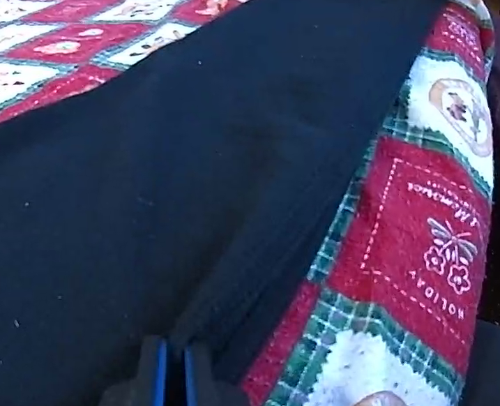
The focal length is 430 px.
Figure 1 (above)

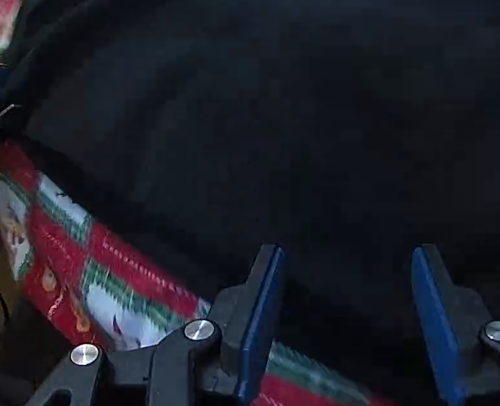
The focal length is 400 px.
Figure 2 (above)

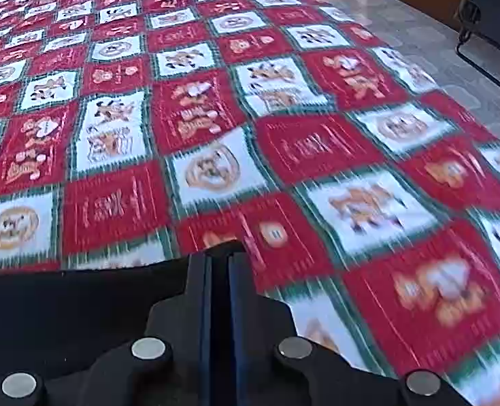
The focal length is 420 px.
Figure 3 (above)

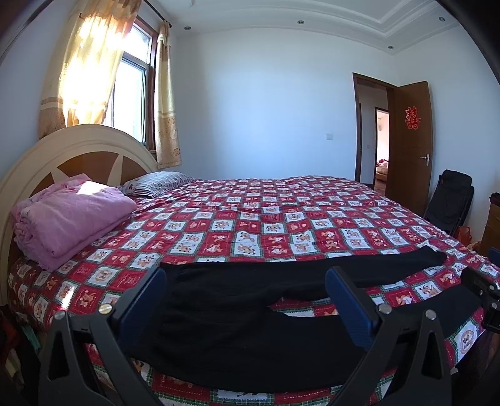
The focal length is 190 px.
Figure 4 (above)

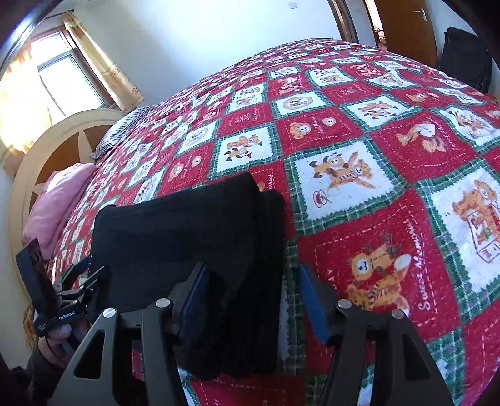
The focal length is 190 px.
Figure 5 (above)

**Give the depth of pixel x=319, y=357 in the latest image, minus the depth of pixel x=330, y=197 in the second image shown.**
-5.5 cm

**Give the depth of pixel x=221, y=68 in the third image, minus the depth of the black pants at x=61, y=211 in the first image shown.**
37.1 cm

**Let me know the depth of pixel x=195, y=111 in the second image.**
17.5 cm

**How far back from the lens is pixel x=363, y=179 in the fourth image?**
383.6 cm

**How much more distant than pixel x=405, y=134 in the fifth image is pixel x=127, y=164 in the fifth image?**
36.2 cm

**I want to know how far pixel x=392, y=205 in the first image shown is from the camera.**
18.1 cm

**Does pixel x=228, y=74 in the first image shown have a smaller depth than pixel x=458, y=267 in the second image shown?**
no

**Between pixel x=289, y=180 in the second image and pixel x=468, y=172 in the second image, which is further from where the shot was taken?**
pixel x=289, y=180 in the second image

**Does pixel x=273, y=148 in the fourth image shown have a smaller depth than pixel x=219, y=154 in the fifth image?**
no

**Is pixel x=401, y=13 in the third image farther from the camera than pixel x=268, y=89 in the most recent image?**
yes

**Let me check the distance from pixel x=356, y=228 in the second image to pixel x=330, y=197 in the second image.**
1.4 cm

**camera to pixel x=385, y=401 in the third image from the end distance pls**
6.9 cm

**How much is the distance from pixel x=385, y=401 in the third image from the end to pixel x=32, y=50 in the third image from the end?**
74.0 cm

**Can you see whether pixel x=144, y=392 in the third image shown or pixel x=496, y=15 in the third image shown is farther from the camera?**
pixel x=496, y=15 in the third image shown

